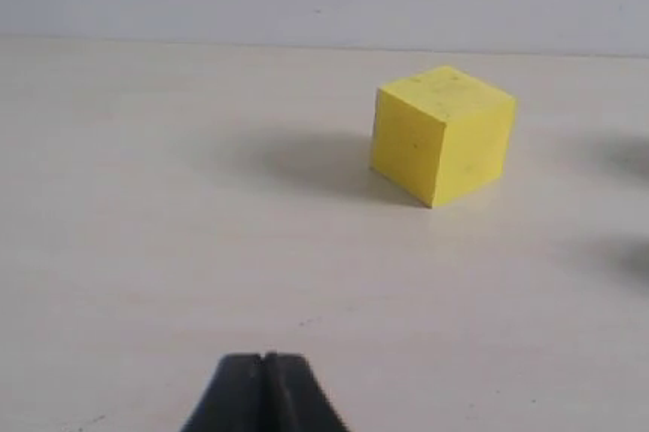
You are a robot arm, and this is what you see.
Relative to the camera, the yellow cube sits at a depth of 42.5 cm.
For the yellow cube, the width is 8.5 cm.
